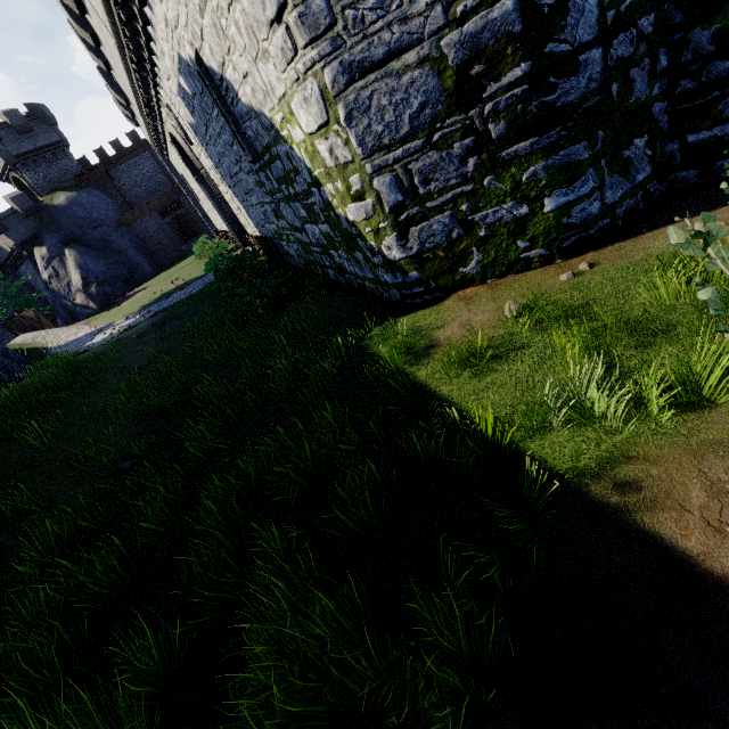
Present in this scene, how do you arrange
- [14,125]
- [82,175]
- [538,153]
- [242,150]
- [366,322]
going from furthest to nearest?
[82,175]
[14,125]
[242,150]
[366,322]
[538,153]

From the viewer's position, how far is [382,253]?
20.9 feet

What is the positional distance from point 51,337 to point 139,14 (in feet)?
93.3

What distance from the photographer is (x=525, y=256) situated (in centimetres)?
563

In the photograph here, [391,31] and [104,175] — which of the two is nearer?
[391,31]

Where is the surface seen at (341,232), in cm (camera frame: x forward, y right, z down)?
(726, -47, -262)

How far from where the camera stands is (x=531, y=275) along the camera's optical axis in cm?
563

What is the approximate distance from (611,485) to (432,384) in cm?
226

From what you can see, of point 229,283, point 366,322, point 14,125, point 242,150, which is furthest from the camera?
point 14,125

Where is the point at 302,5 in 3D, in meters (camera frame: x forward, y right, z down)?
(4.39, -0.75, -4.33)

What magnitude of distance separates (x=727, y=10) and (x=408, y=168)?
14.3 ft

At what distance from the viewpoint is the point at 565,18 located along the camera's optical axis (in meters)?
4.05

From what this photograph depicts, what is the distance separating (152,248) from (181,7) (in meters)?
36.9

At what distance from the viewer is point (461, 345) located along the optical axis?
5062 mm

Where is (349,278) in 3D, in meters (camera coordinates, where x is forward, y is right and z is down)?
(8.71, -0.37, -2.06)

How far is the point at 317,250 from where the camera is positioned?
951 centimetres

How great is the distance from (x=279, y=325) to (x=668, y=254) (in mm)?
7451

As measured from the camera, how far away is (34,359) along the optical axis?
88.7 ft

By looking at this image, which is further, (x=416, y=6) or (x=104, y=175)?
(x=104, y=175)

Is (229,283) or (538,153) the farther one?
(229,283)

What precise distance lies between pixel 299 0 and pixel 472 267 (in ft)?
13.4

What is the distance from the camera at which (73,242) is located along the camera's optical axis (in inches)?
1377

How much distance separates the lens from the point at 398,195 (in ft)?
18.1
